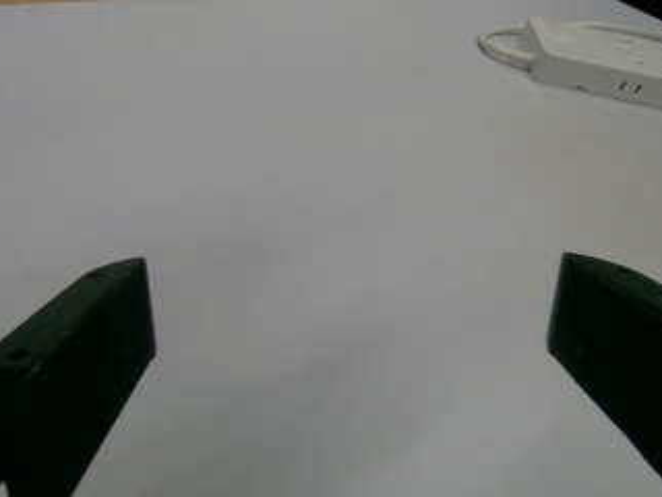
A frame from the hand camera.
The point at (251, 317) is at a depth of 18.2 cm.
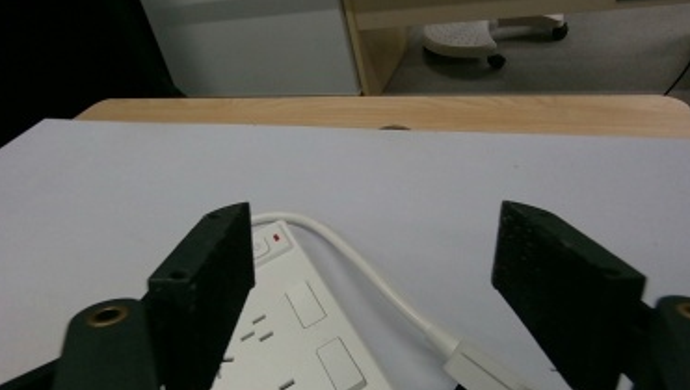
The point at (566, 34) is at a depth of 178.5 cm.
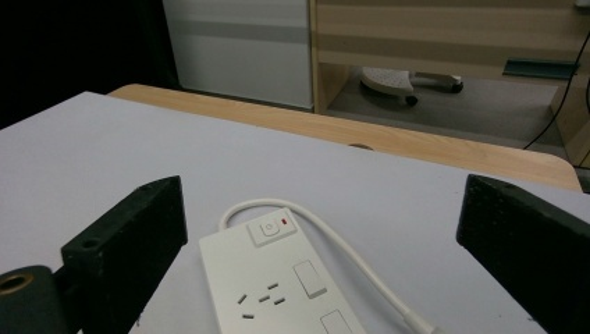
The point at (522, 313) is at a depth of 21.7 cm.
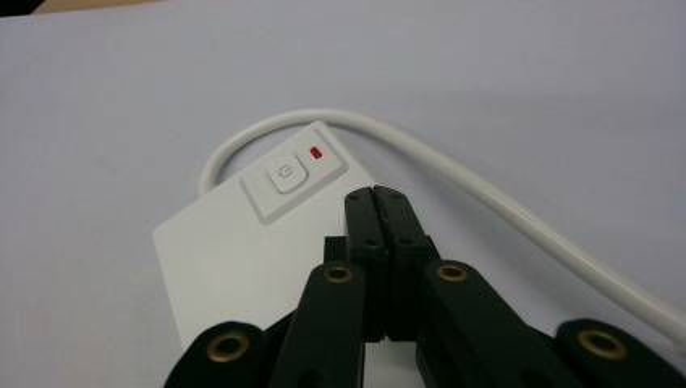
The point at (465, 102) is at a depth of 16.5 cm.
